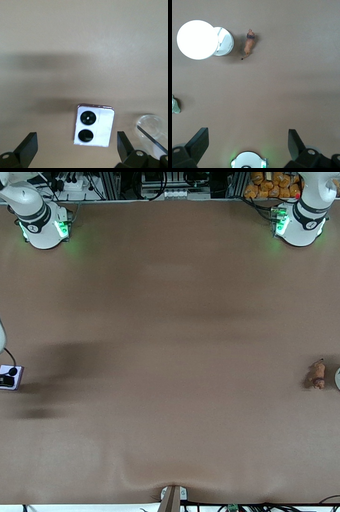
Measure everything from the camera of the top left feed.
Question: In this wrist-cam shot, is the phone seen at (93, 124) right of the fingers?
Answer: yes

